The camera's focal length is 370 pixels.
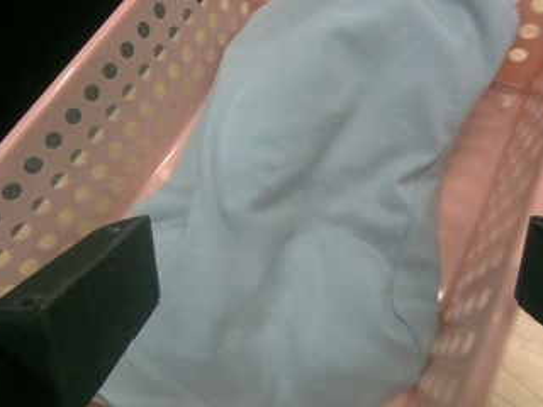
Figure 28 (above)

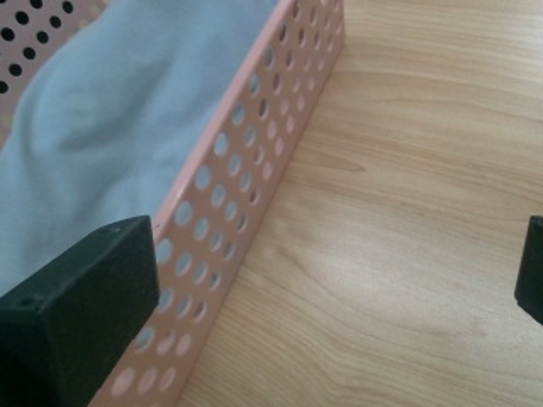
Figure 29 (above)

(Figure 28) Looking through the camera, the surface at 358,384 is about 16.0 cm away.
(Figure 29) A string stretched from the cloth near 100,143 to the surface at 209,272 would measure 9.7 cm.
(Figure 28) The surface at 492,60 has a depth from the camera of 17.7 cm.
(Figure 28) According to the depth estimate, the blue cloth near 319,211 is 18.8 cm from the camera.
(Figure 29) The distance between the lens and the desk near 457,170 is 18.2 cm.
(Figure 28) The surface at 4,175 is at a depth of 17.5 cm.
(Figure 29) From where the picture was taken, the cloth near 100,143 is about 20.5 cm away.
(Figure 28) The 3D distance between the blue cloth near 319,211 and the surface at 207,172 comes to 5.9 cm.
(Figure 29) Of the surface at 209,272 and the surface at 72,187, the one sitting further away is the surface at 72,187.
